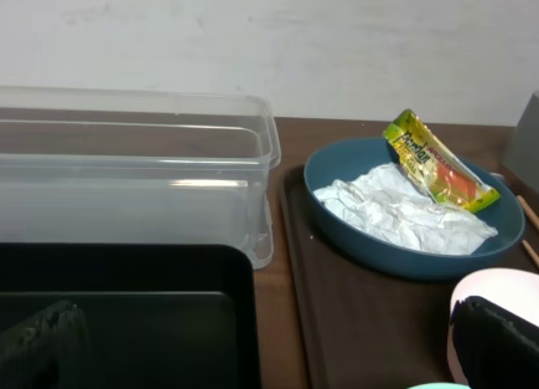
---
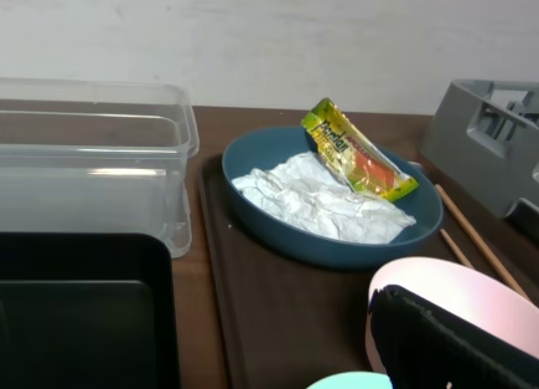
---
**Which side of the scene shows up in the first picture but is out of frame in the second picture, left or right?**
Left

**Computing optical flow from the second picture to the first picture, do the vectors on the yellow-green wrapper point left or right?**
Right

